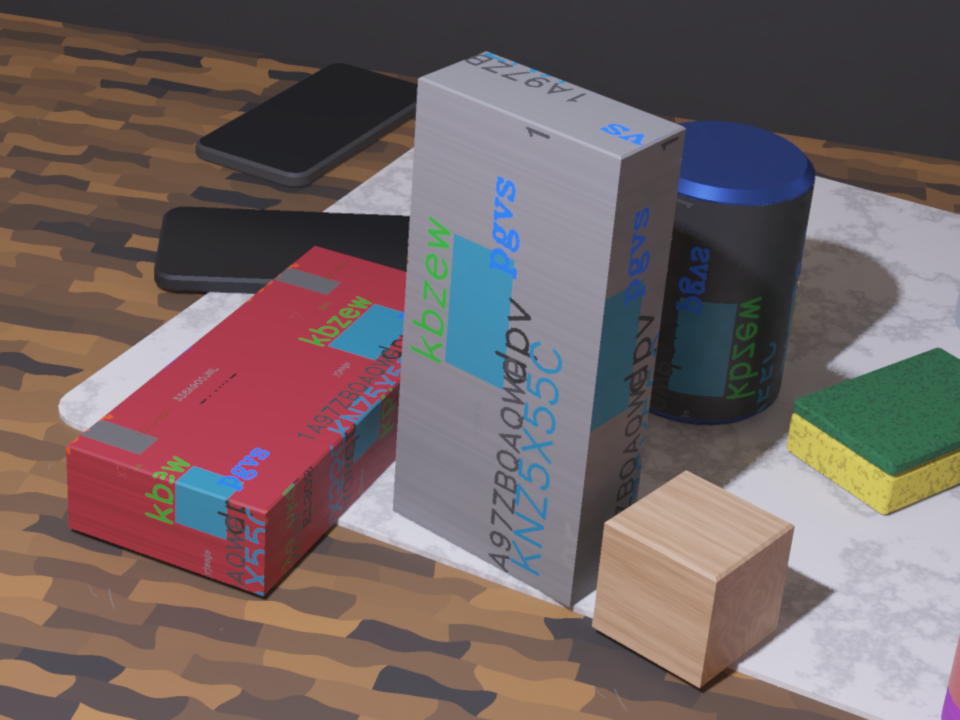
Measure the straight-line distance from the phone at (311, 125) to the sponge at (885, 431).
39.4 cm
I want to know how far the box at (253, 428) is from the camera.
78.1 cm
Please report the distance between the lens and the block at (692, 577).
70.9 cm
